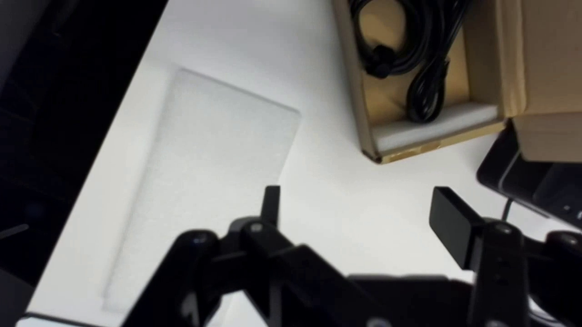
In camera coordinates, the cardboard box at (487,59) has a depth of 28 centimetres.
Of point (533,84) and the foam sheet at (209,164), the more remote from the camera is the foam sheet at (209,164).
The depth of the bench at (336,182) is 34 centimetres.
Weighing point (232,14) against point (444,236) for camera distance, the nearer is point (444,236).
